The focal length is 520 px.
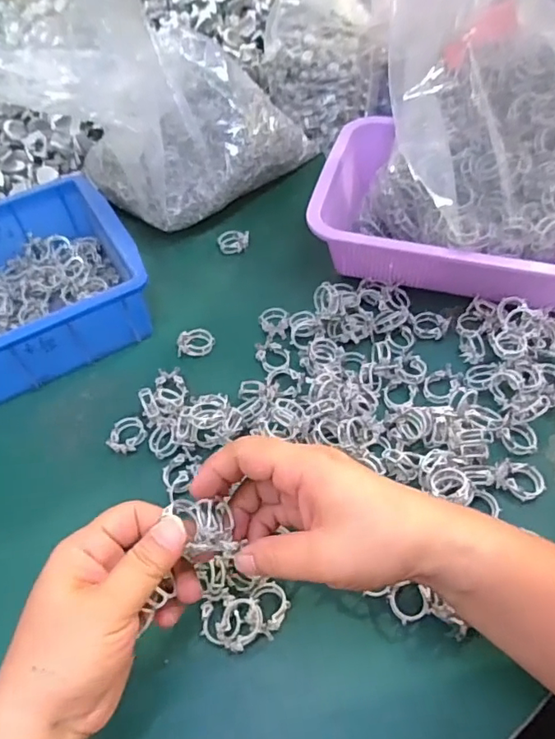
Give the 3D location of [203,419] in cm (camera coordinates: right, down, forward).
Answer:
(-5.6, 3.8, 39.2)

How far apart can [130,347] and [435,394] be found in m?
0.27

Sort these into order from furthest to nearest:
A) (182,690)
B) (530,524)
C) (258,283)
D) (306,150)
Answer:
(306,150), (258,283), (530,524), (182,690)

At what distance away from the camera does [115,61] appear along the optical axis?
503 millimetres

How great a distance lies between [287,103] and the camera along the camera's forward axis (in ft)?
2.05

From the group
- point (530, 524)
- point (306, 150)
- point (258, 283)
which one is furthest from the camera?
point (306, 150)

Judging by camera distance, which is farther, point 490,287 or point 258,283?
point 258,283

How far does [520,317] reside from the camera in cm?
42.6

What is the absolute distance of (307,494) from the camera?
9.92 inches

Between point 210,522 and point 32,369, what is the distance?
9.87 inches

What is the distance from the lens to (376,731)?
29.3cm

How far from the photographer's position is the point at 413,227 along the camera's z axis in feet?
1.53

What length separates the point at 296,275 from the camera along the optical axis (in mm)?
517

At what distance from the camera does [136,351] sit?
47.5 cm

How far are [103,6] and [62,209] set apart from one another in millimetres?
181

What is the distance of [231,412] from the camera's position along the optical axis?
1.270ft

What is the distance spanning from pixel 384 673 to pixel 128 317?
13.11 inches

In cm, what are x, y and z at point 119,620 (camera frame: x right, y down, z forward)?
(-7.2, 11.4, 23.5)

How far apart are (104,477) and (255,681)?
186mm

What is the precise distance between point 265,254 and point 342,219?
0.08 metres

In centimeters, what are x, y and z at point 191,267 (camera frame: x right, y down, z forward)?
(-8.7, -10.4, 53.6)

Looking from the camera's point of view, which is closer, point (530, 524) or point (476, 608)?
point (476, 608)

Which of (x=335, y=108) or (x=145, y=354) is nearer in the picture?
(x=145, y=354)
